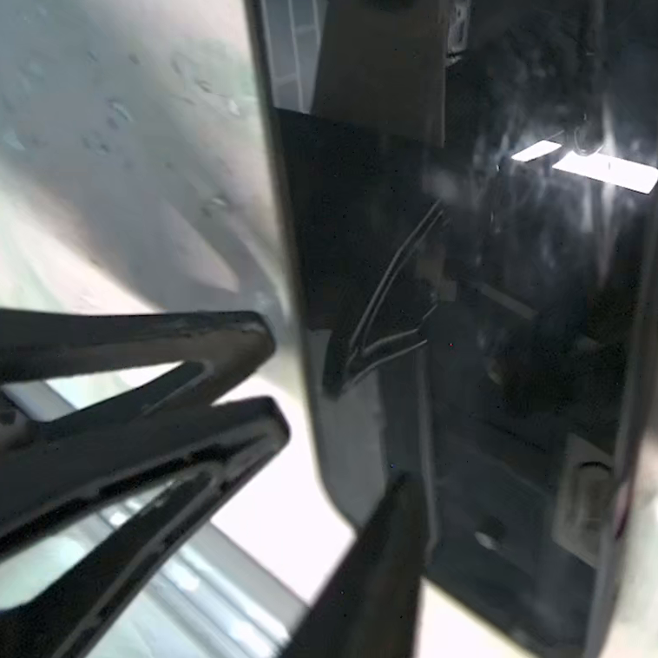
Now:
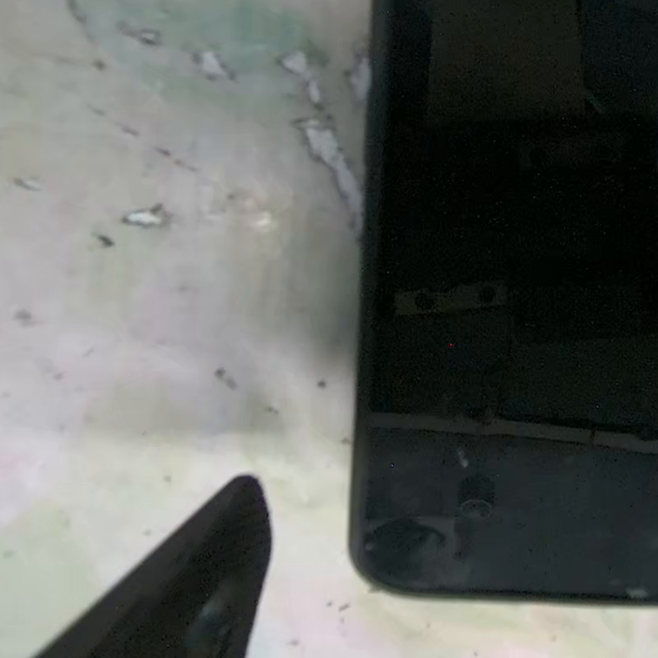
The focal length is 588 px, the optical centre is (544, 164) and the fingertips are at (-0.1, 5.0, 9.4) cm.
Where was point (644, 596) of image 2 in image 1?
[525, 639]
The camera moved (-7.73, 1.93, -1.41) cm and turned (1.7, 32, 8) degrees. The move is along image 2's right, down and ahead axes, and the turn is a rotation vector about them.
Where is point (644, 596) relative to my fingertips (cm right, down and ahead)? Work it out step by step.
Match in image 1: (525, 639)
Lens distortion: small
With the camera's turn undone = (525, 639) rotated by (-1.7, -32, -8) degrees = (236, 774)
Disparity in x = 236 - 644 = -408 px
Pixels from centre = 236 - 544 = -308 px
Depth = (focal length * move right - pixels from centre * move ahead) / disparity = (588 * (-7.73) - (-308) * (-1.41)) / (-408) = (-4545.24 - 434.28) / (-408) = -4979.52 / (-408) = 12.2 cm
Right of the camera: about 2.1 cm
Down from the camera: about 8.4 cm
From the fingertips = (right, down, depth) - fingertips = (2.1, 8.4, 12.2) - (-0.1, 5.0, 9.4) = (2.2, 3.4, 2.8) cm
Between the fingers? no
